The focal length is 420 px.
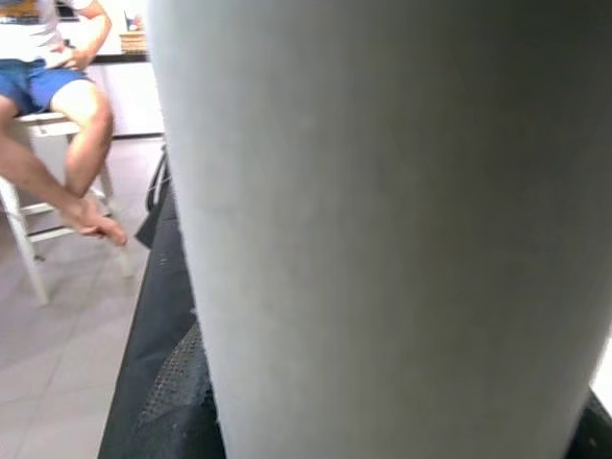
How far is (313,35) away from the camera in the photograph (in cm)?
4.4

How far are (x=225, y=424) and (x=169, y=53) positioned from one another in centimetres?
5.3

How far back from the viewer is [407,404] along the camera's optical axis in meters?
0.056

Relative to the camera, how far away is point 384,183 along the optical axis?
47 mm

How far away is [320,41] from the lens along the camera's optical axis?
0.044 m

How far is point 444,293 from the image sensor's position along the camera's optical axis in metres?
0.050

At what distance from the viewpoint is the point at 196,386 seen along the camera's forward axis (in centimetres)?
6.6

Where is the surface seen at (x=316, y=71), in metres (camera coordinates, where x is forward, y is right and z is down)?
(0.045, 0.001, -0.017)

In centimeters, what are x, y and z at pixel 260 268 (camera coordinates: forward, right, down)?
(5.4, -0.6, 0.5)

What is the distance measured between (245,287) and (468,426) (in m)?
0.036

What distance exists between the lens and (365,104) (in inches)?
1.78

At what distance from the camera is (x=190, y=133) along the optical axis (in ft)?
0.174

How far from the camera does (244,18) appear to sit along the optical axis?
45 millimetres

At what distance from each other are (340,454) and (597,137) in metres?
0.053

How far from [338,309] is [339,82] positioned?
1.05 inches

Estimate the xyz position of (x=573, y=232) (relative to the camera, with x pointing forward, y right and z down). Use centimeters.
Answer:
(4.9, 3.1, 0.0)
